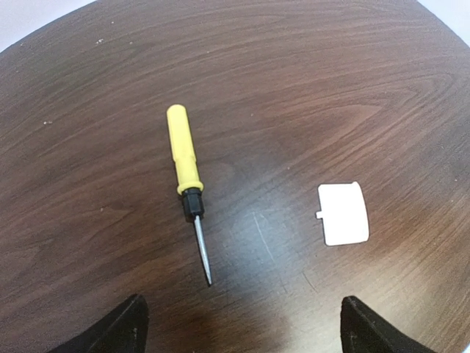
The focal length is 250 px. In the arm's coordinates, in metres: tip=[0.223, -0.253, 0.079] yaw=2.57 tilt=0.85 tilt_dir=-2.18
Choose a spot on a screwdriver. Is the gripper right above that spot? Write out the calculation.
Screwdriver: pixel (189, 187)
Going straight down, the gripper lands at: (238, 302)
Offset right in the picture ≈ -0.035 m
Offset up in the picture ≈ 0.077 m
Picture right, in the arm's axes = (cos(yaw), sin(yaw)) = (cos(2.57), sin(2.57)) = (-0.841, 0.541)
Picture up, in the arm's axes = (-sin(yaw), cos(yaw)) = (-0.541, -0.841)
Move = offset right × picture right + offset up × picture up = -0.035 × (-0.841, 0.541) + 0.077 × (-0.541, -0.841) = (-0.012, -0.084) m
Goal = tip + move = (0.223, -0.253) + (-0.012, -0.084) = (0.211, -0.337) m
Distance to move = √((-0.012)² + (-0.084)²) = 0.085 m
Lined up (within 0.02 m)? 0.085 ≥ 0.02, so no
